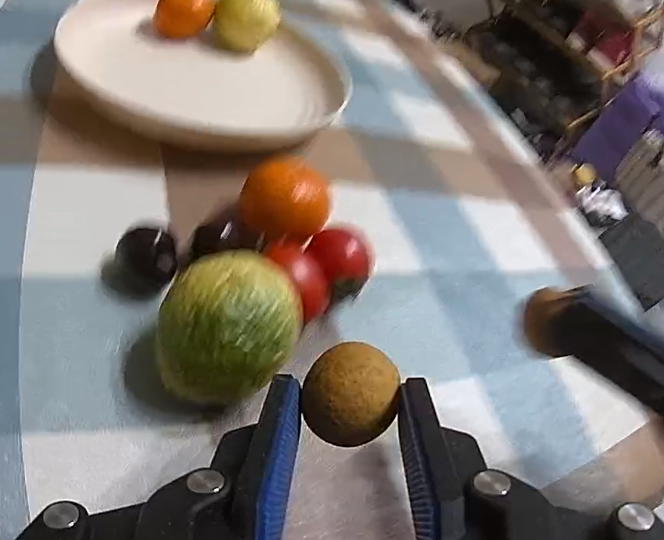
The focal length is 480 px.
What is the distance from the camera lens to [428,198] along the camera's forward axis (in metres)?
0.311

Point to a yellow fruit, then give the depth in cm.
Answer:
(245, 19), 30.6 cm

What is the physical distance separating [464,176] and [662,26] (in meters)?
1.528

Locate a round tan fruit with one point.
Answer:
(351, 394)

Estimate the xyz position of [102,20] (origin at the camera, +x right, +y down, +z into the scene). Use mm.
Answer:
(-162, -174, 278)

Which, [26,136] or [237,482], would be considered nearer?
[237,482]

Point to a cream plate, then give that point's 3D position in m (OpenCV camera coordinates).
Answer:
(204,105), at (-0.078, -0.100, 0.274)

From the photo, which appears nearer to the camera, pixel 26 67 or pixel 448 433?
pixel 448 433

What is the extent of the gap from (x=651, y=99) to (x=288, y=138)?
1413 mm

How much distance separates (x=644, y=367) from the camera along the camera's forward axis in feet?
0.384

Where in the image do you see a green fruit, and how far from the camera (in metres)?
(227, 340), 0.141 metres

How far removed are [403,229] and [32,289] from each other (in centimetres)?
20.0

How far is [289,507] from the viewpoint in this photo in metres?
0.151

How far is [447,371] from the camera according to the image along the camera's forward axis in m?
0.221

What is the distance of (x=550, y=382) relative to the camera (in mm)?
245

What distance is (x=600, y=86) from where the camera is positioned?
1.400 metres

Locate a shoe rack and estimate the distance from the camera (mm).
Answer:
(588, 11), 1317 mm

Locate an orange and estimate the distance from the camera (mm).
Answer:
[282, 199], 206 mm

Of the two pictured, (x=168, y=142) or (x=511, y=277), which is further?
(x=511, y=277)

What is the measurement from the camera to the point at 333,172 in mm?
286

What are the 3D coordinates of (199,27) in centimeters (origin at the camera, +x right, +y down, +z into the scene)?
(-9.7, -17.6, 30.9)

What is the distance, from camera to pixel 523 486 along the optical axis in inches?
2.94

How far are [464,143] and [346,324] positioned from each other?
0.813 ft
